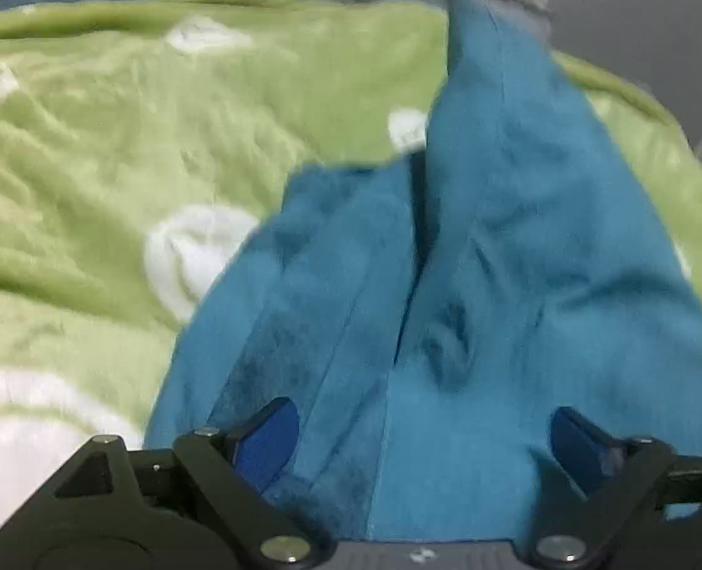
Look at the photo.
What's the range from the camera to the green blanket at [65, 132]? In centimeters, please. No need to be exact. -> about 31 cm
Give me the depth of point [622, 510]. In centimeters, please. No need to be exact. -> about 6 cm
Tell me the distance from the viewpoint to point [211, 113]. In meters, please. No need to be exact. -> about 0.39 m
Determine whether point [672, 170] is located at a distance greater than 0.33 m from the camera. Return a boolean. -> true
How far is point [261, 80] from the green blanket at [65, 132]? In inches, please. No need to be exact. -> about 8 in
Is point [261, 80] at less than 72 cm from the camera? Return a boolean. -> true
